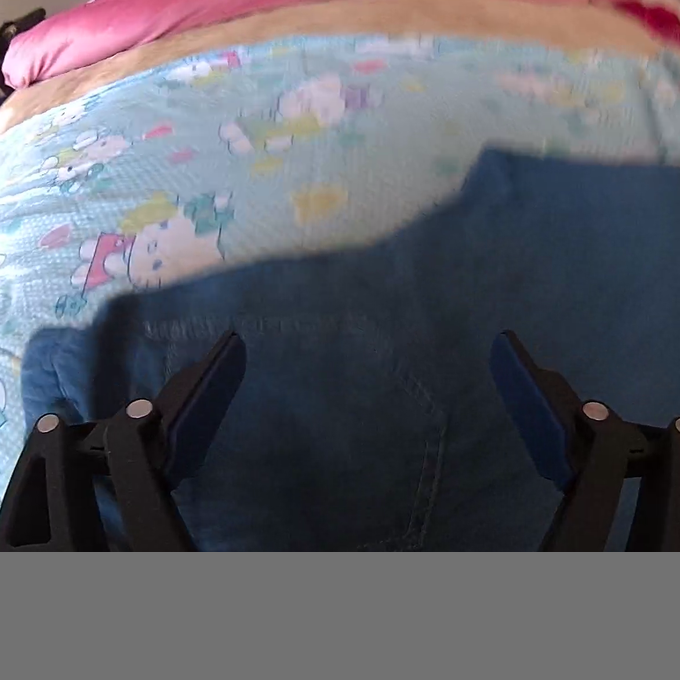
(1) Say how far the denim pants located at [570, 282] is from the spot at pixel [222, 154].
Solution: Just about 9.7 inches.
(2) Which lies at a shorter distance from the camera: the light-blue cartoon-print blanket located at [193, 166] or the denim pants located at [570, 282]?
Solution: The denim pants are in front.
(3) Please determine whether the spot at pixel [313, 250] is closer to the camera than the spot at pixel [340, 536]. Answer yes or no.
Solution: no
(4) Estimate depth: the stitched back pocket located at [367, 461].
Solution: It's about 4.8 inches away.
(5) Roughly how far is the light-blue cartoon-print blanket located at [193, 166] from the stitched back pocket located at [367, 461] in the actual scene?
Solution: 9.1 inches
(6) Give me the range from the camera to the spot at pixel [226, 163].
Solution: Roughly 9.6 inches.
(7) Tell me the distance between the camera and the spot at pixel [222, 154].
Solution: 9.8 inches.
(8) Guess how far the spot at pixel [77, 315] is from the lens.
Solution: Around 7.1 inches.
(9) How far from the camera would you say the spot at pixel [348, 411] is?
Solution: I'd say 5.2 inches.
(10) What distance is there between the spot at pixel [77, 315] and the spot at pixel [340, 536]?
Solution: Approximately 7.6 inches.
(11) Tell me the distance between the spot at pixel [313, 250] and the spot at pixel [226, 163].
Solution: Around 4.3 inches.
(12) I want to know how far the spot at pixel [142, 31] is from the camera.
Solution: Around 18.2 inches.
